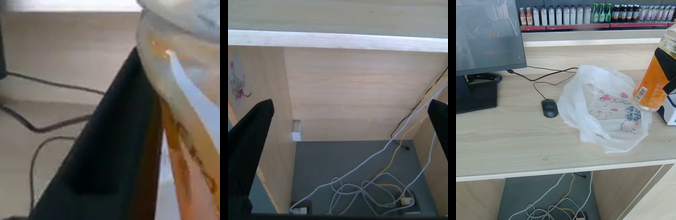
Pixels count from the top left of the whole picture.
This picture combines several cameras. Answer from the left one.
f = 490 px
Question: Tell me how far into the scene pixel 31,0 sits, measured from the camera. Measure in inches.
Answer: 20.0 in

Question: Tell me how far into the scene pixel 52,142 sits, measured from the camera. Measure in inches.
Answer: 23.6 in

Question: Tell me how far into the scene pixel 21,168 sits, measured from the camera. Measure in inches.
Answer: 22.0 in

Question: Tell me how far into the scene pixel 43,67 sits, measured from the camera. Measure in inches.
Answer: 26.3 in

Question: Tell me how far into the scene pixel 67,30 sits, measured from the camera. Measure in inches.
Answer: 24.6 in

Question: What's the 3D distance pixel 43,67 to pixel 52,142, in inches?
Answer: 4.6 in

